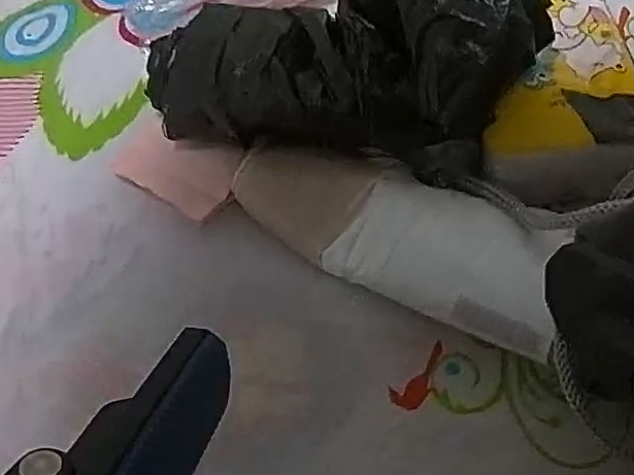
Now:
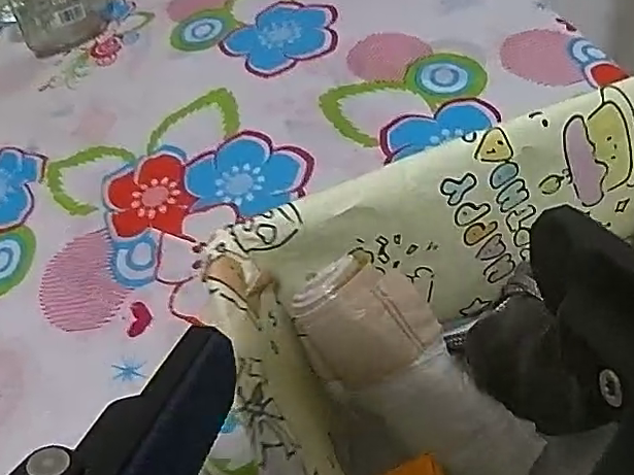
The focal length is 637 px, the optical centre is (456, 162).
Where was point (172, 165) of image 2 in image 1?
out of view
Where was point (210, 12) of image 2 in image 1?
out of view
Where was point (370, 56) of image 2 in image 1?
out of view
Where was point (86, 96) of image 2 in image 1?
out of view
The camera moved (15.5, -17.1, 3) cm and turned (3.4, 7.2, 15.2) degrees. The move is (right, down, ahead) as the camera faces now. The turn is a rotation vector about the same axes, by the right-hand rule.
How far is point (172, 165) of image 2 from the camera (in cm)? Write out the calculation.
In image 1: out of view, so can't triangulate
Depth by eye ~ 33.0 cm
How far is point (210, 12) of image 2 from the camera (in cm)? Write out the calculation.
In image 1: out of view, so can't triangulate
Depth by eye ~ 45.2 cm
